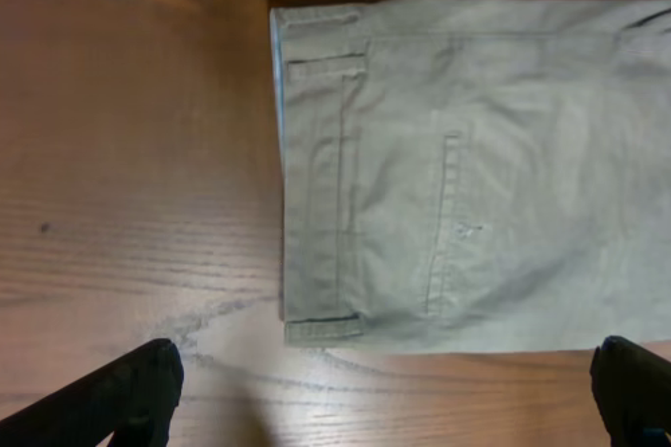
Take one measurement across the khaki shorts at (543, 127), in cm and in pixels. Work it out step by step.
Physical span ≈ 28.4 cm
Endpoints: (543, 0), (543, 349)
Apparent span = 349 - 0 = 349 px
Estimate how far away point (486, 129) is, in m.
0.296
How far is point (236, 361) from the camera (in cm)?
30.3
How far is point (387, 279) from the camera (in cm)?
31.1
